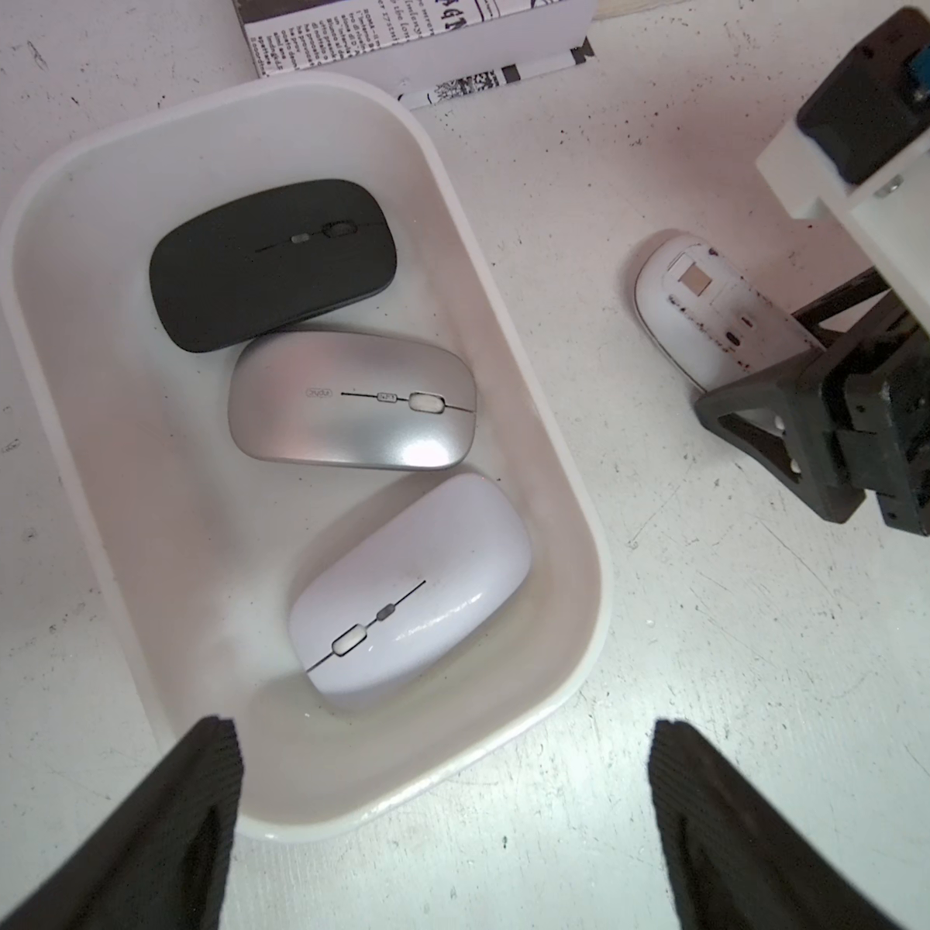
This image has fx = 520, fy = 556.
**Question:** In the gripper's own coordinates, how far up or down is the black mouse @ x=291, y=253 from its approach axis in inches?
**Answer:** 2.3 in up

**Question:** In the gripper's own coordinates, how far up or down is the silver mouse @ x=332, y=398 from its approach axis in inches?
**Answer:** 0.3 in up

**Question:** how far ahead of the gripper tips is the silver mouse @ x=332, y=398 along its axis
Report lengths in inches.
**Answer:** 5.9 in

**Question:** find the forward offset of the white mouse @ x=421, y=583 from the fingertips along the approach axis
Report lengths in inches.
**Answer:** 4.4 in

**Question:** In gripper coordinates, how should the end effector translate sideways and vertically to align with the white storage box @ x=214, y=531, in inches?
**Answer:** 4.4 in to the left, then 1.8 in down

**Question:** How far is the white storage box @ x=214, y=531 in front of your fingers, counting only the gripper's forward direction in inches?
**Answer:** 5.3 in

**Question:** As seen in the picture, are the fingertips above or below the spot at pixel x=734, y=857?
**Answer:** above

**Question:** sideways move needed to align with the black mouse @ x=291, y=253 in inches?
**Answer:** 3.1 in to the left

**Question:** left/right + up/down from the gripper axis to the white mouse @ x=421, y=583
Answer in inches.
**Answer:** 0.7 in to the left, then 2.2 in down

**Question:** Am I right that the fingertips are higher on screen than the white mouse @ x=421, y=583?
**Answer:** no

